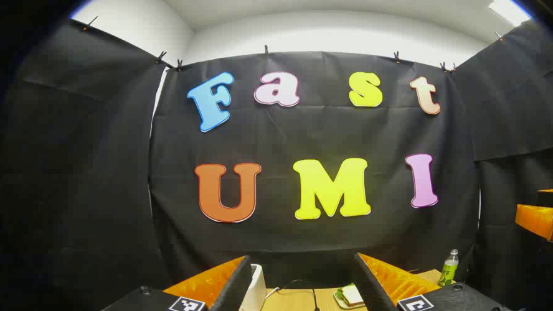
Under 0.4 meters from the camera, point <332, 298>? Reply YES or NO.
NO
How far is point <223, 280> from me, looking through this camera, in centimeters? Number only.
9.9
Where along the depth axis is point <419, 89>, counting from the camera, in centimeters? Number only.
84.5
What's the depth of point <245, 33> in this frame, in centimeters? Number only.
120.7
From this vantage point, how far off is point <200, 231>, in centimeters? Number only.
79.5
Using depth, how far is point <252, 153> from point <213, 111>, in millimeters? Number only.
325
